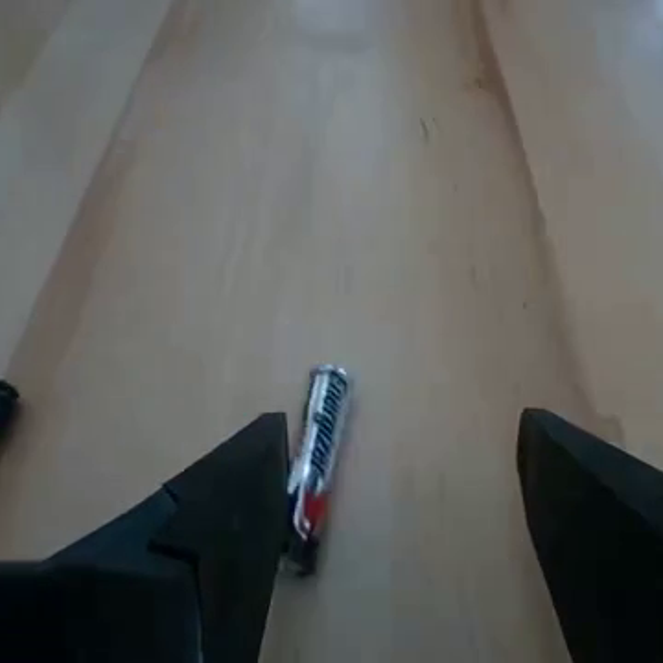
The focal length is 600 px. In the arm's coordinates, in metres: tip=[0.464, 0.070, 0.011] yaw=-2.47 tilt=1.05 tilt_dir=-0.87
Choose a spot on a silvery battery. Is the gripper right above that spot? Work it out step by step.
Silvery battery: pixel (314, 468)
Spot straight below the gripper: (392, 482)
Gap right in the picture ≈ -0.016 m
Gap up in the picture ≈ 0.000 m
Picture right, in the arm's axes = (cos(yaw), sin(yaw)) = (cos(-2.47), sin(-2.47)) = (-0.783, -0.622)
Picture up, in the arm's axes = (-sin(yaw), cos(yaw)) = (0.622, -0.783)
Move = gap right × picture right + gap up × picture up = -0.016 × (-0.783, -0.622) + 0.000 × (0.622, -0.783) = (0.013, 0.010) m
New position = tip + move = (0.464, 0.070) + (0.013, 0.010) = (0.477, 0.080) m
Length of the move = √(0.013² + 0.010²) = 0.016 m
Lined up (within 0.02 m)? 0.016 < 0.02, so yes
